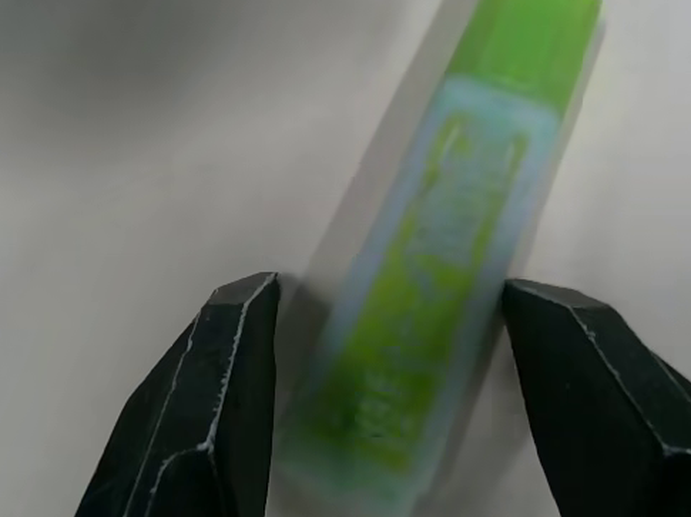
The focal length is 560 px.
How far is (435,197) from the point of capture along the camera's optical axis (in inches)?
4.12

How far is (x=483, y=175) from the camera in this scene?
0.11 m

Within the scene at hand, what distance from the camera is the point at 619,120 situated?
125mm

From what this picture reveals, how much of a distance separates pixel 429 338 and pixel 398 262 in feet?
0.05

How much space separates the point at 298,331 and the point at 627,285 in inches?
2.59

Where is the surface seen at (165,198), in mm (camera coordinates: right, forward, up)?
(-39, 122, 13)

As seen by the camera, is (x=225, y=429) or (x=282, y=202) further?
(x=282, y=202)

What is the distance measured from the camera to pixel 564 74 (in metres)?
0.11

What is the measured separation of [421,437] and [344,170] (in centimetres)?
5.8

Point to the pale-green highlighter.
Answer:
(456, 220)

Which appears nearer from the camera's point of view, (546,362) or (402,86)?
(546,362)

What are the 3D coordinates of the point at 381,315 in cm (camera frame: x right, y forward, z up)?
(0.6, 9.8, -1.0)

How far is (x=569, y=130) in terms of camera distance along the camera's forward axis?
0.12 m

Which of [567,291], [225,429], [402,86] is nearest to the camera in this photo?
[225,429]

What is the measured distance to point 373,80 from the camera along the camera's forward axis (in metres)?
0.13

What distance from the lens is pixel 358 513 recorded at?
92mm

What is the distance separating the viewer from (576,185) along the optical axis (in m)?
0.12
